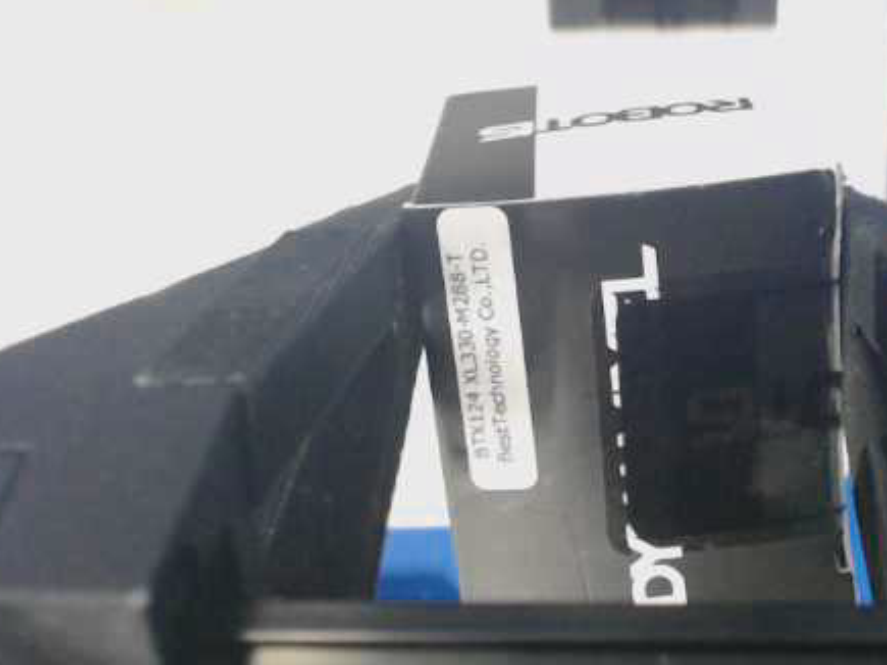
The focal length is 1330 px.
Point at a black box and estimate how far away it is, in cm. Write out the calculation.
Pixel: (633, 323)
Edges: (426, 351), (836, 340)
Span in the image = √((836 − 426)² + (351 − 340)²) = 410 px
Physical span ≈ 4.4 cm
Distance from the camera = focal length × physical span ÷ span in the image = 1330 × 4.4 ÷ 410 = 14.3 cm
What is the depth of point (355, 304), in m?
0.128
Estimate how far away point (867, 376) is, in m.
0.128
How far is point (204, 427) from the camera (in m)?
0.086
